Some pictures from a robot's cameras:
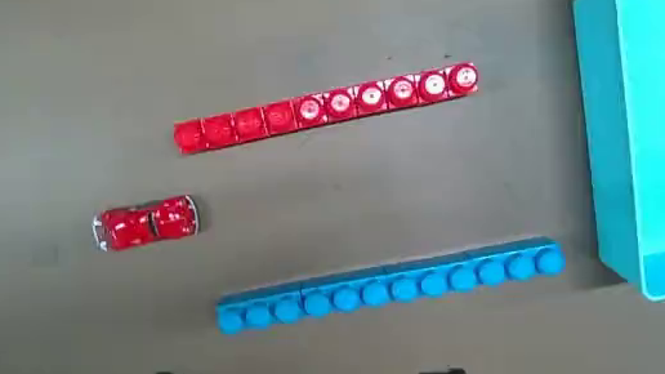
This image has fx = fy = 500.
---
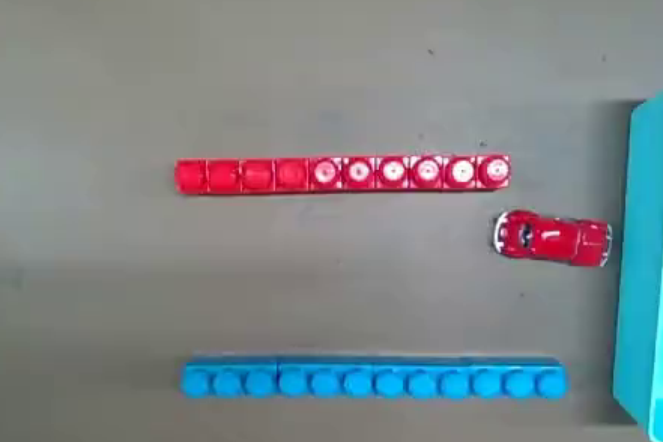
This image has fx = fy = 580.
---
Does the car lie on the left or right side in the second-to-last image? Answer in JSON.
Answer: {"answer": "left"}
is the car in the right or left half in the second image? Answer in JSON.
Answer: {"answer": "right"}
